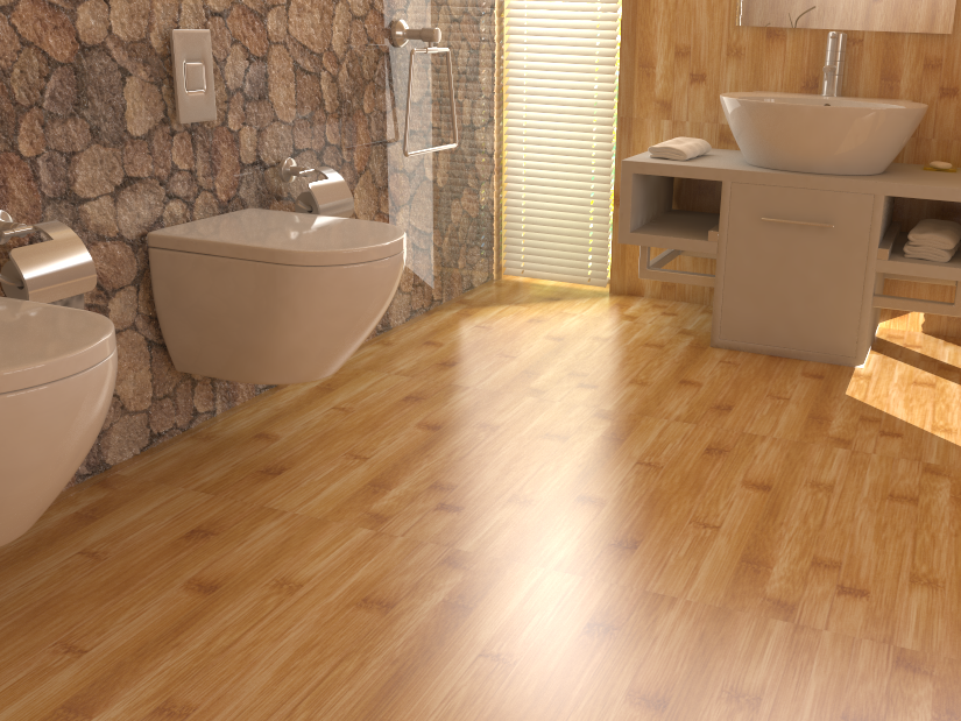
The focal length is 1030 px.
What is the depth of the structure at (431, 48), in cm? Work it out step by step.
Edges: (400, 18), (413, 156)
True size: about 42.0 cm
Apparent size = sqrt((413 - 400)^2 + (156 - 18)^2) = 139 px
Depth = focal length * true size / apparent size = 1030 * 42.0 / 139 = 311.2 cm
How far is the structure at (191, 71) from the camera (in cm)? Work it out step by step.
Edges: (190, 29), (197, 122)
True size: about 21.0 cm
Apparent size = sqrt((197 - 190)^2 + (122 - 29)^2) = 93 px
Depth = focal length * true size / apparent size = 1030 * 21.0 / 93 = 232.6 cm
